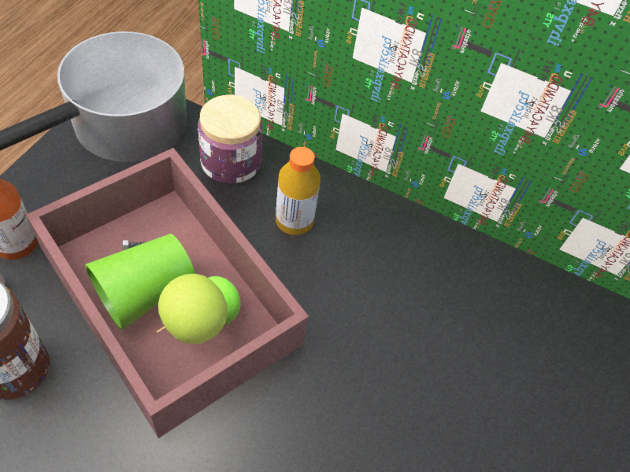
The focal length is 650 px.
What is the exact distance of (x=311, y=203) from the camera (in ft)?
2.762

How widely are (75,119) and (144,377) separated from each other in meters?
0.377

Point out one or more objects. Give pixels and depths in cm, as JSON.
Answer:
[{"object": "jar", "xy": [230, 138], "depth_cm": 85.1}, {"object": "pot", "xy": [116, 88], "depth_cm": 100.7}, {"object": "bottle", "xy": [298, 193], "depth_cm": 81.4}, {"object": "cup", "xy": [138, 277], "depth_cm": 73.8}]

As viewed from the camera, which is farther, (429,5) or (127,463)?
(429,5)

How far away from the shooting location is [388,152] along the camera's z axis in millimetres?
1265

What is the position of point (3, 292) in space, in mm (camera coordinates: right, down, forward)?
(-303, 55, 633)

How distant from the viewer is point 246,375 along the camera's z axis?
0.751 m

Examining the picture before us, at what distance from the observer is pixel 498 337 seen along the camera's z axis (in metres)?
0.832

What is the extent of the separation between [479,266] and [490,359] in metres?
0.138

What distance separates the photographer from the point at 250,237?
88.1cm

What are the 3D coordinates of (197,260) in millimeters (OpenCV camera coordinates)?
(-154, 32, 849)

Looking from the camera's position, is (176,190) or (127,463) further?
(176,190)

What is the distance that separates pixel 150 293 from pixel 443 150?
656 millimetres

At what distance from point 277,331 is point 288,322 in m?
0.017

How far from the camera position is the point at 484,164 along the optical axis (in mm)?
1174

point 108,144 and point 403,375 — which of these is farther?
point 108,144

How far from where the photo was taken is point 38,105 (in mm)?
2088

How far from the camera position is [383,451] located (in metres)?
0.736
